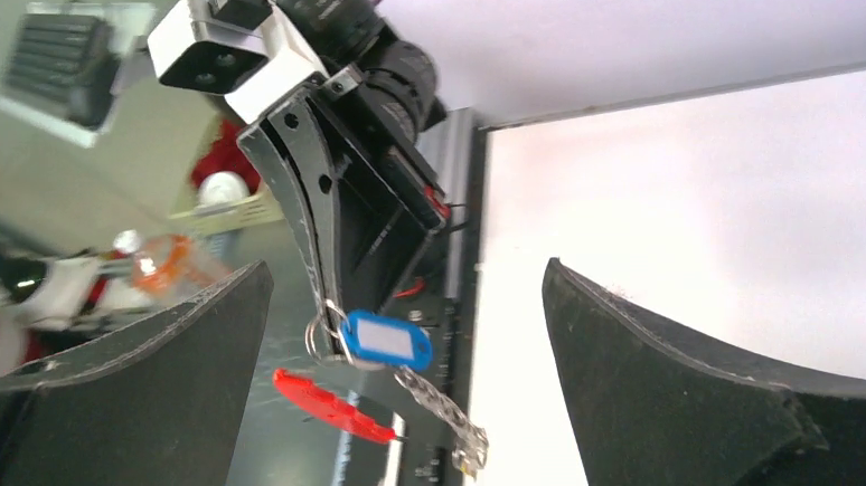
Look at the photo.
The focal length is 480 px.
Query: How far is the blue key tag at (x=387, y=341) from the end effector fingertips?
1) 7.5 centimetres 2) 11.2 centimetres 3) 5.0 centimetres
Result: 1
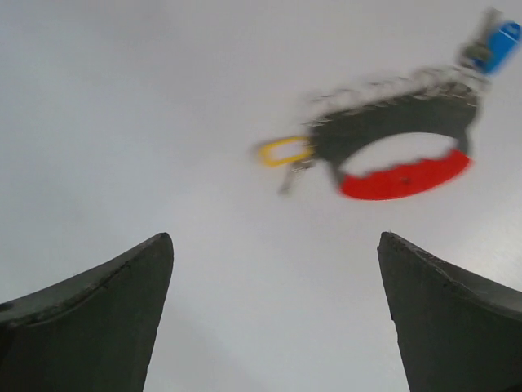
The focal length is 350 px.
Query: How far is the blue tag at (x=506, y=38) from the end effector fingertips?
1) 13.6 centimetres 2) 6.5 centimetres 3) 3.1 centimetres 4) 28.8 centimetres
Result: 4
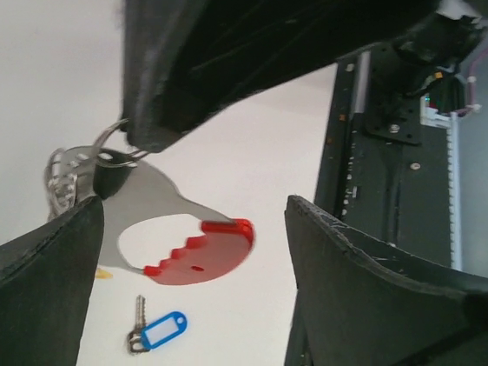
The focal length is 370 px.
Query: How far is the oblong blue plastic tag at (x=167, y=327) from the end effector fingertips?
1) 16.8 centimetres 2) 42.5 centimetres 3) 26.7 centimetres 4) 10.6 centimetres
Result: 3
